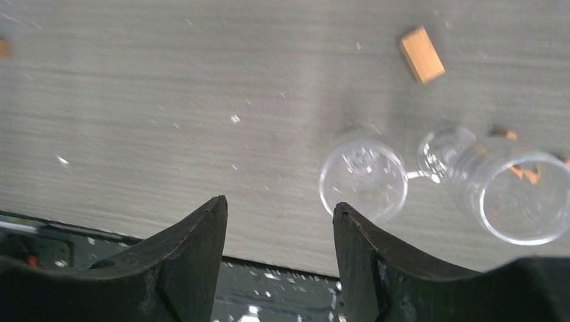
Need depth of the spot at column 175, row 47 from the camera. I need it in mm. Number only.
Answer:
410
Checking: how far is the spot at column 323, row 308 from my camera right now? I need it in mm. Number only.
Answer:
434
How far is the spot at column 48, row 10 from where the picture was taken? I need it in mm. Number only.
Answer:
435
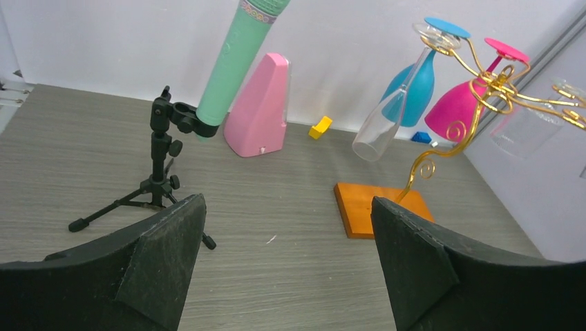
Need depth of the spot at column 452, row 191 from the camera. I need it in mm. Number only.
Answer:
770
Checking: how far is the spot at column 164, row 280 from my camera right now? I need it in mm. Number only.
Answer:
102
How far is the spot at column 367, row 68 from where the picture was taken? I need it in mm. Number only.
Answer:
707
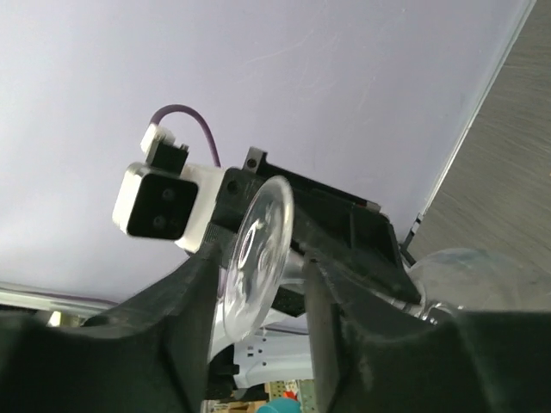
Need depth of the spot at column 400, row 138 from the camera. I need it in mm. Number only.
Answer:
723
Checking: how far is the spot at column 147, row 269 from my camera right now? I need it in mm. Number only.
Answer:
783
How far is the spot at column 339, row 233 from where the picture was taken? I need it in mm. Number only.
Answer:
208
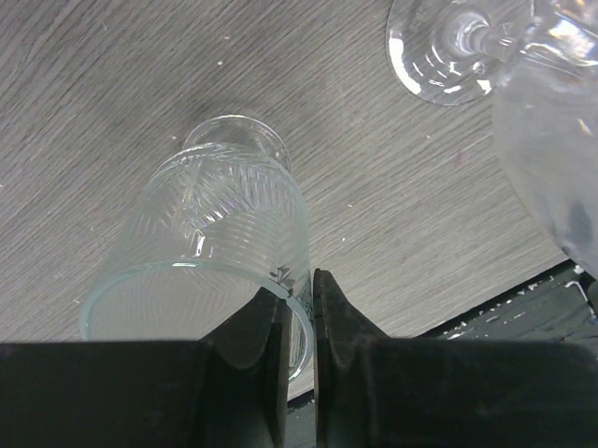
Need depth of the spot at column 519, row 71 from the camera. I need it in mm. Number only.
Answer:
194
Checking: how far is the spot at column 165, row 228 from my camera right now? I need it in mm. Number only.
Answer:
114
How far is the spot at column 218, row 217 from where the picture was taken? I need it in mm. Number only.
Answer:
118
